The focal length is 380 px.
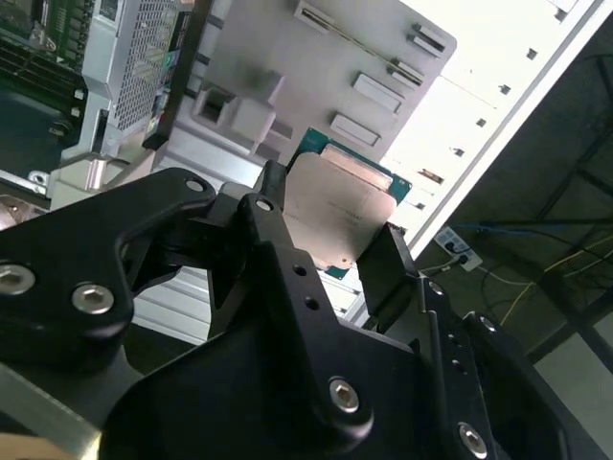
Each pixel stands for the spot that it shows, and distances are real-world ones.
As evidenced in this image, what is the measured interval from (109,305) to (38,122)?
423 millimetres

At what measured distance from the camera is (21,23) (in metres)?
0.370

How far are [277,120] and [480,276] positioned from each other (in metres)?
1.386

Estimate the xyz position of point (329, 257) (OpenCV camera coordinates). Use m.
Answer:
(0.010, 0.013, 0.162)

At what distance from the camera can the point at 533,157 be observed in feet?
4.196

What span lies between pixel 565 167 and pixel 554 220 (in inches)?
7.86

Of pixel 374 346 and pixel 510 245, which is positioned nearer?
pixel 374 346

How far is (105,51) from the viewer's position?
24.3 cm

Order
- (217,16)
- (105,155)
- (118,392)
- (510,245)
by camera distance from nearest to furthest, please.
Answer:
(118,392), (105,155), (217,16), (510,245)

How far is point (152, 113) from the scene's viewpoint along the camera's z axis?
0.383 m

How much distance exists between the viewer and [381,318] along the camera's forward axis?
0.429 feet

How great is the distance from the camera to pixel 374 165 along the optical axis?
14.5 cm

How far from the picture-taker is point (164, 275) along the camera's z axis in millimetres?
103

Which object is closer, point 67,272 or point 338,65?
point 67,272

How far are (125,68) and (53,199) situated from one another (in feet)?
0.391

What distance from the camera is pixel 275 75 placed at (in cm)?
40.2

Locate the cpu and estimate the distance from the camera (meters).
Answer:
(341, 206), 0.149 meters

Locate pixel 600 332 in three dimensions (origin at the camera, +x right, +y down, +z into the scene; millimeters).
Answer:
(1014, 361, 1288)
